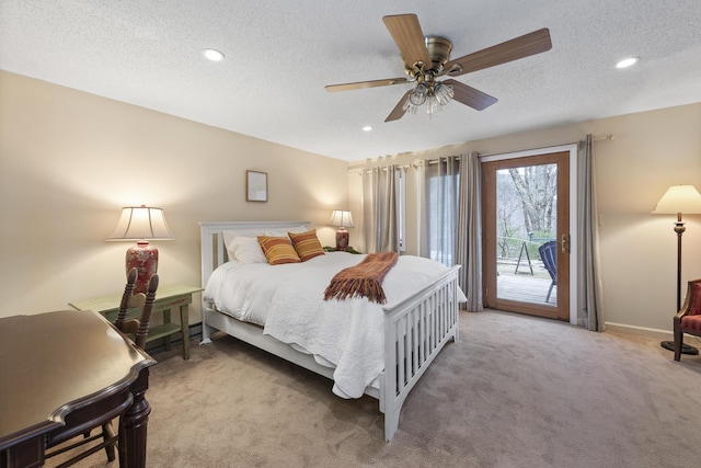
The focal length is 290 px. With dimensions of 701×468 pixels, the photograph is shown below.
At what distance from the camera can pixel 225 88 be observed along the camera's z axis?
243cm

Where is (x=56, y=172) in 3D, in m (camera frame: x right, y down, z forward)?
(-2.38, -0.50, 2.31)

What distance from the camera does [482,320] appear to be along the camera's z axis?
11.7ft

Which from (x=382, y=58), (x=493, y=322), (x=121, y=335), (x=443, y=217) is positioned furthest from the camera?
(x=443, y=217)

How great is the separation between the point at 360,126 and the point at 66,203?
288cm

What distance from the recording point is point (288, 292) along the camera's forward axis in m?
2.15

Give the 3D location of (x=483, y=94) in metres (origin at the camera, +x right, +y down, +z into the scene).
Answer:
(0.93, -0.97, 2.00)

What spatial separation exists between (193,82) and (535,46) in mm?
2405

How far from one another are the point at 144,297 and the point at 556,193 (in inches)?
166

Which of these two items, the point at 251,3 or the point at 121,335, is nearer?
the point at 121,335

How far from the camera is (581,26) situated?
1.70m

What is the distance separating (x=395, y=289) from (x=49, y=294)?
2759 millimetres

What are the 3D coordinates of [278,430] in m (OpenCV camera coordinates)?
(-0.44, 1.19, 1.74)

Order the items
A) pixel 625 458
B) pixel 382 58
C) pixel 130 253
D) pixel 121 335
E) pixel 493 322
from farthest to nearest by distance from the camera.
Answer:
pixel 493 322
pixel 130 253
pixel 382 58
pixel 625 458
pixel 121 335

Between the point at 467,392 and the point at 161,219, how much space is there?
2.92 metres

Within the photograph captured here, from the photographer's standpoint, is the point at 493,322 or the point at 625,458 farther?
the point at 493,322

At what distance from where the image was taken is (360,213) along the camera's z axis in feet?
17.1

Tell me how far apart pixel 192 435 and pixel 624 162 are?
4.66m

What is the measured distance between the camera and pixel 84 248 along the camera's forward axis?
2471 mm

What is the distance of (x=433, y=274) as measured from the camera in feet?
8.11

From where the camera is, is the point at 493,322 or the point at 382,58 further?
the point at 493,322

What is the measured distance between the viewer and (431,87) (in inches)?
73.6

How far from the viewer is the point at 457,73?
68.9 inches
